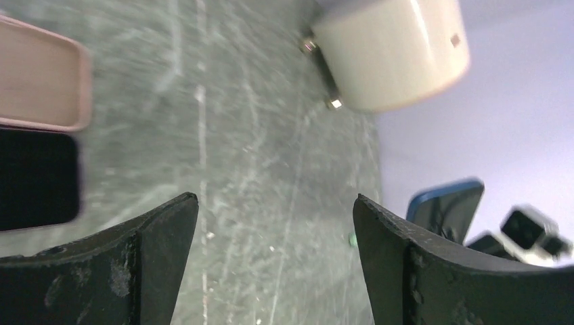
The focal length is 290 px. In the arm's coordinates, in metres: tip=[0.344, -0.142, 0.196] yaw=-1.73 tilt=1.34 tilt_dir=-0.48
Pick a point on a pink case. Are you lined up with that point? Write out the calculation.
Pink case: at (45, 60)
Spot straight below the gripper: (113, 218)
Error right in the picture ~ -0.075 m
Error up in the picture ~ 0.113 m
Picture right, in the arm's axes = (cos(yaw), sin(yaw)) = (cos(-1.73), sin(-1.73)) = (-0.159, -0.987)
Picture up, in the arm's axes = (-sin(yaw), cos(yaw)) = (0.987, -0.159)
Move = error right * picture right + error up * picture up = -0.075 * (-0.159, -0.987) + 0.113 * (0.987, -0.159) = (0.123, 0.056) m
Goal = tip + move = (0.344, -0.142) + (0.123, 0.056) = (0.467, -0.086) m
Length of the move = sqrt(0.123**2 + 0.056**2) = 0.135 m
Lined up (within 0.02 m)? 0.135 >= 0.02, so no
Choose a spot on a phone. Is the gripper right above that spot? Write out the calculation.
Phone: at (38, 154)
Spot straight below the gripper: (113, 218)
Error right in the picture ~ -0.063 m
Error up in the picture ~ 0.040 m
Picture right, in the arm's axes = (cos(yaw), sin(yaw)) = (cos(-1.73), sin(-1.73)) = (-0.159, -0.987)
Picture up, in the arm's axes = (-sin(yaw), cos(yaw)) = (0.987, -0.159)
Move = error right * picture right + error up * picture up = -0.063 * (-0.159, -0.987) + 0.040 * (0.987, -0.159) = (0.049, 0.056) m
Goal = tip + move = (0.344, -0.142) + (0.049, 0.056) = (0.393, -0.086) m
Length of the move = sqrt(0.049**2 + 0.056**2) = 0.074 m
Lined up (within 0.02 m)? 0.074 >= 0.02, so no
